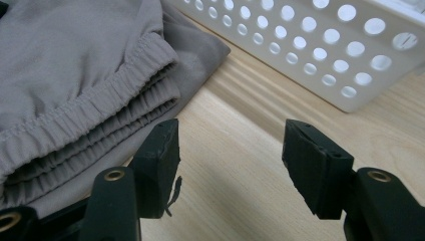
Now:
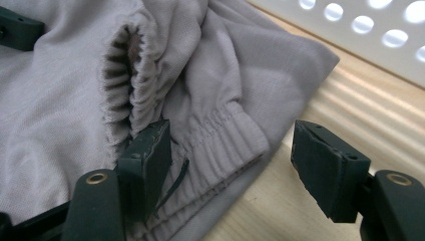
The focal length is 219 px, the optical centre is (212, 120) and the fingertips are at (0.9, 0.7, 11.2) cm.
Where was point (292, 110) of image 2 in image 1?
[197, 77]
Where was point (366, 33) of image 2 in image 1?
[245, 34]
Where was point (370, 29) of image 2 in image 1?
[246, 32]
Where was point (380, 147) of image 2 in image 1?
[257, 109]
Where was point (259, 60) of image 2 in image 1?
[178, 45]
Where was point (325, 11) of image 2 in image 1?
[223, 20]
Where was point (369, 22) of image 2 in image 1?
[245, 28]
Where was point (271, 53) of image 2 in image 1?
[186, 41]
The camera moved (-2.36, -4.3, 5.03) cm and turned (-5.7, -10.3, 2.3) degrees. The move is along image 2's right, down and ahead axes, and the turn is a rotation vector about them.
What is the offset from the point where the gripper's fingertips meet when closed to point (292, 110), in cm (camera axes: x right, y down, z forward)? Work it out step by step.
In image 1: (197, 77)
Lens distortion: small
Corrected for the turn = (197, 77) rotated by (5.7, 10.3, -2.3) degrees = (234, 53)
Shift in x = 234 - 292 = -58 px
Pixels from centre = 234 - 212 = 22 px
Depth = (focal length * move right - pixels from centre * move ahead) / shift = (219 * (-2.36) - 22 * 5.03) / (-58) = (-516.84 - 110.66) / (-58) = -627.5 / (-58) = 10.8 cm
Right of the camera = (x - centre x) * depth / focal length = (292 - 212) * 10.8 / 219 = 3.9 cm
Down from the camera = (y - centre y) * depth / focal length = (110 - 120) * 10.8 / 219 = -0.5 cm
From the fingertips = (right, down, depth) - fingertips = (3.9, -0.5, 10.8) - (0.9, 0.7, 11.2) = (3.0, -1.2, -0.4) cm
Is that point where the fingertips would close? maybe
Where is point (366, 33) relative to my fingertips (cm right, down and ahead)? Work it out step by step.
In image 1: (245, 34)
Lens distortion: small
Corrected for the turn = (245, 34) rotated by (5.7, 10.3, -2.3) degrees = (285, 1)
Shift in x = 285 - 366 = -81 px
Pixels from centre = 285 - 212 = 73 px
Depth = (focal length * move right - pixels from centre * move ahead) / shift = (219 * (-2.36) - 73 * 5.03) / (-81) = (-516.84 - 367.19) / (-81) = -884.03 / (-81) = 10.9 cm
Right of the camera ~ 7.8 cm
Down from the camera ~ -4.4 cm
From the fingertips = (right, down, depth) - fingertips = (7.8, -4.4, 10.9) - (0.9, 0.7, 11.2) = (6.9, -5.1, -0.3) cm
Is that point where the fingertips would close? no
